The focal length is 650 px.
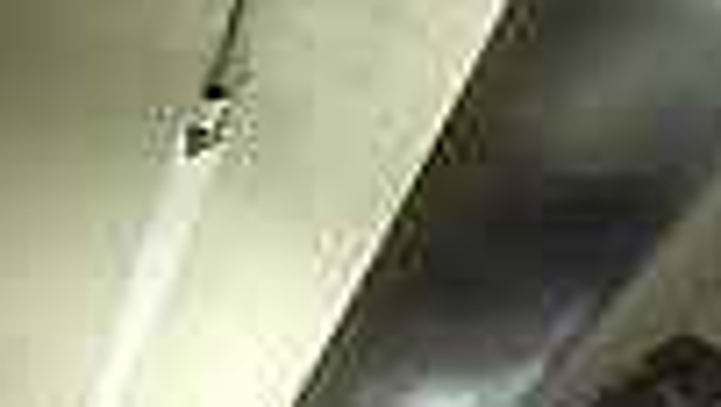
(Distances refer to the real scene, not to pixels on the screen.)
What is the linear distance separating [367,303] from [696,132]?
0.064 metres

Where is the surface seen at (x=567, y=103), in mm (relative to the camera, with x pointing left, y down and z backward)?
(-32, -15, -101)

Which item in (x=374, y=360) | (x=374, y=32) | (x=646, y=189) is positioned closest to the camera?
(x=646, y=189)

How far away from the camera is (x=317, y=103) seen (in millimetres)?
701

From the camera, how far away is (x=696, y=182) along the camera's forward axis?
0.103 meters

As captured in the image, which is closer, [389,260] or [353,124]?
[389,260]

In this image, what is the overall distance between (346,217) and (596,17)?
0.702 metres

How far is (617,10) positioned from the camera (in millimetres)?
95

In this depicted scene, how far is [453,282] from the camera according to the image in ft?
0.389

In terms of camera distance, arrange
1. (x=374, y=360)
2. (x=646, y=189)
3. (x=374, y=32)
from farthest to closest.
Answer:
1. (x=374, y=32)
2. (x=374, y=360)
3. (x=646, y=189)

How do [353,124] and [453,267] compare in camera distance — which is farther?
[353,124]

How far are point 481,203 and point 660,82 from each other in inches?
1.29

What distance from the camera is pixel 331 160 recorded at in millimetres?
785

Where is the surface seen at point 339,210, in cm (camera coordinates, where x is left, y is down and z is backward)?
(2.7, 0.9, -80.1)

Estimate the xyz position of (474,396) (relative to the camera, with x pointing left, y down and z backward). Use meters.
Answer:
(-0.023, 0.039, -0.131)

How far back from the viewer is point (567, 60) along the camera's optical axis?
100 millimetres

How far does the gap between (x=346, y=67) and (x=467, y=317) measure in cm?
60.3

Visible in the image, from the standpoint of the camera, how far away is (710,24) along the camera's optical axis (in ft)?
0.300

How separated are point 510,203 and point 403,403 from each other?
0.050m

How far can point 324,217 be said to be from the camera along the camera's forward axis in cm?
81.3

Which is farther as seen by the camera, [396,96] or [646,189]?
[396,96]

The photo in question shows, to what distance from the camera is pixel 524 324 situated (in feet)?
0.392
